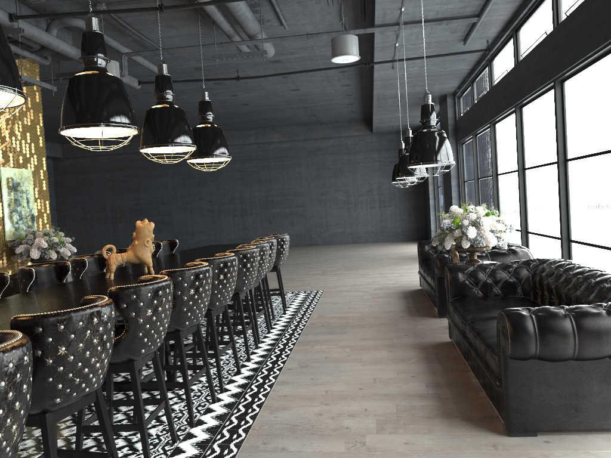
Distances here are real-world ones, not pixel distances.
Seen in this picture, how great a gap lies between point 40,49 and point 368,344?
5.57 m

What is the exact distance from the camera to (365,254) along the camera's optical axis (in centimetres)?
1469

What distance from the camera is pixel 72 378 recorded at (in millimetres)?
2272

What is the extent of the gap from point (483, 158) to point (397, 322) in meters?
4.81

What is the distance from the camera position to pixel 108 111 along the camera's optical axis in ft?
13.4

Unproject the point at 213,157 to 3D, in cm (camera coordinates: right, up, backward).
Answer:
(-121, 87, -694)

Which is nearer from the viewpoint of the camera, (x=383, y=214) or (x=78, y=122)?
(x=78, y=122)

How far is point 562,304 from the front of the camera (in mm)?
4257

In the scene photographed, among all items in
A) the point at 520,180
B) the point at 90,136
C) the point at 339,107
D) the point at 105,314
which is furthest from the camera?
the point at 339,107

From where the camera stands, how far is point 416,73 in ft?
32.4

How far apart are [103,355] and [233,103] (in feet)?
41.0

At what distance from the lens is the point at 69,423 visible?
3.84 meters

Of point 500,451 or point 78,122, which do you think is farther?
point 78,122

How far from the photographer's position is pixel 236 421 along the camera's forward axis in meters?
3.69

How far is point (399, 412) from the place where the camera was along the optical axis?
3.67 meters

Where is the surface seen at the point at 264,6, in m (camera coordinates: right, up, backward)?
(-0.59, 3.09, -7.53)

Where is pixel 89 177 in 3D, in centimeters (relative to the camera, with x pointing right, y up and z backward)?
(-817, 175, -2000)

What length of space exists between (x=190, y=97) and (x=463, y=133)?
6653mm

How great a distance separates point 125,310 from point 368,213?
53.1 ft

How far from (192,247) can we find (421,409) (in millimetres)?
16684

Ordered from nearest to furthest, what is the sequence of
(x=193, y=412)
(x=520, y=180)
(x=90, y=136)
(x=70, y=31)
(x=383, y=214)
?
(x=193, y=412) < (x=90, y=136) < (x=520, y=180) < (x=70, y=31) < (x=383, y=214)

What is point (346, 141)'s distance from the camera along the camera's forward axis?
1875 cm

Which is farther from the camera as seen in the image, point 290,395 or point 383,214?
point 383,214
